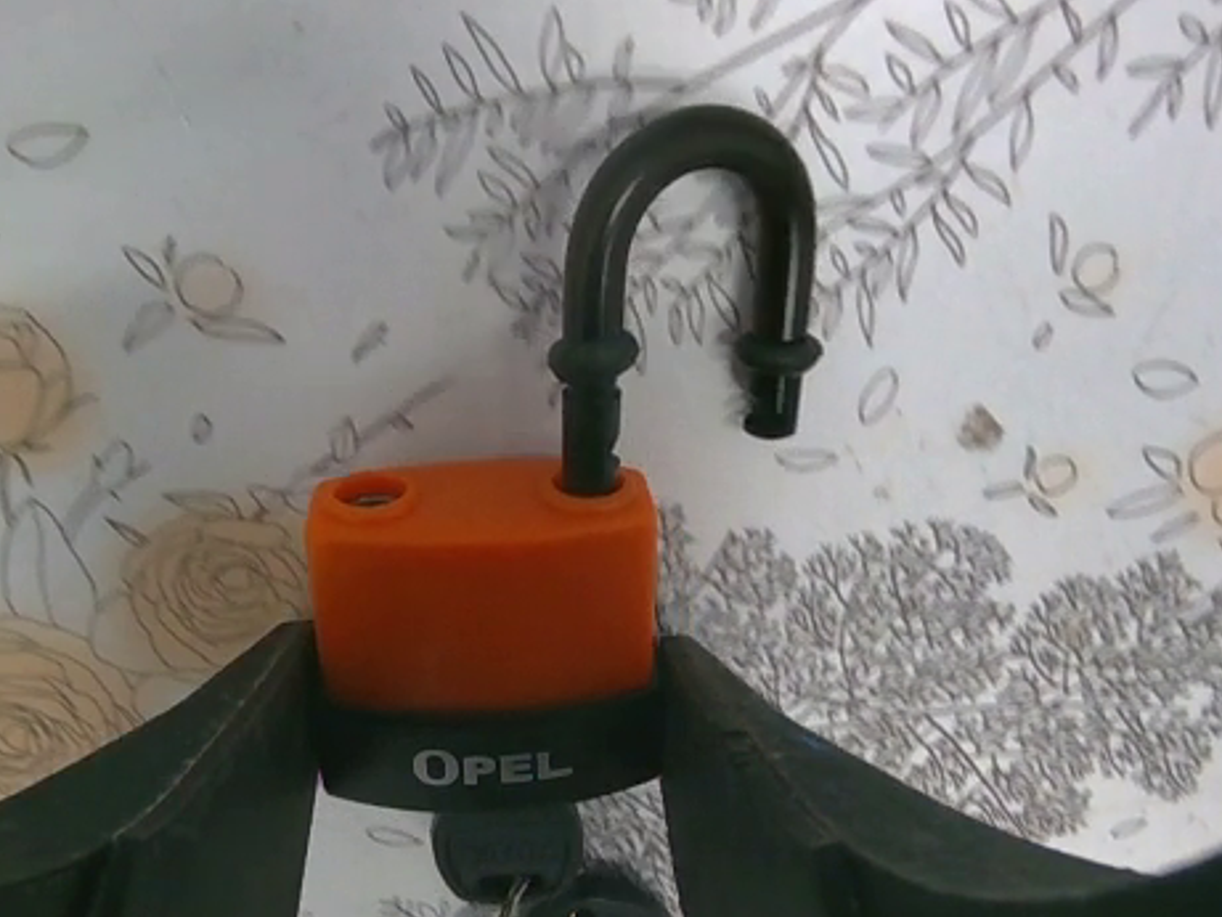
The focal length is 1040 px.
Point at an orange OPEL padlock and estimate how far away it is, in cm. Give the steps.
Position in the image: (481, 587)
Edges: (417, 806), (695, 109)
Size in the image = sqrt((695 - 417)^2 + (806 - 109)^2) = 750 px
Physical size ≈ 8.9 cm
Depth = focal length * physical size / size in the image = 1040 * 8.9 / 750 = 12.3 cm
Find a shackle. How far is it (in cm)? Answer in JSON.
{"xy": [706, 136], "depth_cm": 11.2}
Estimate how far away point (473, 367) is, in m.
0.133
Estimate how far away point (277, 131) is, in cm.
11.9
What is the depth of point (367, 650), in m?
0.125
